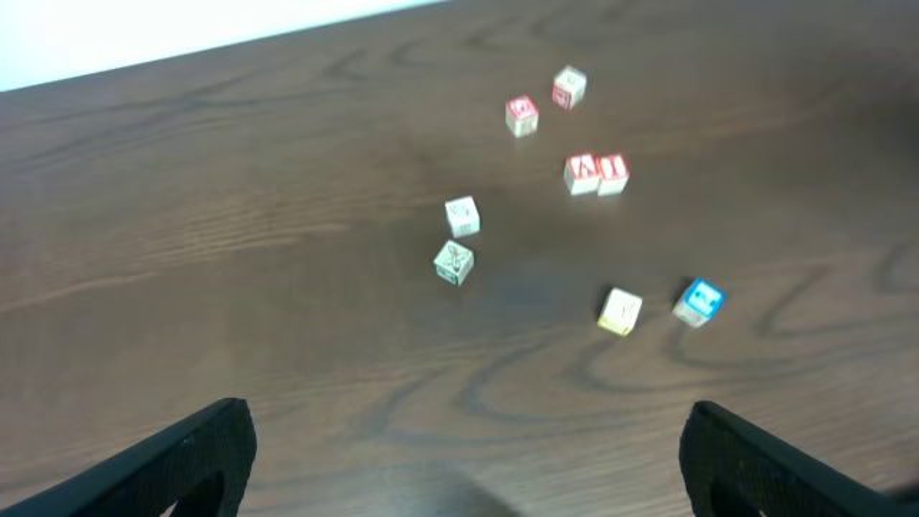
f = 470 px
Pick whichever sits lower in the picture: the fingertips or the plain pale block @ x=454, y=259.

The fingertips

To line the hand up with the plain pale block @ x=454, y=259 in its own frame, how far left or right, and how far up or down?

Left by 0.4 in, down by 5.4 in

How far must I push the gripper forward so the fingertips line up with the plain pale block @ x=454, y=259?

13.9 in

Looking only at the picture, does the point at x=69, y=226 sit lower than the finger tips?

No

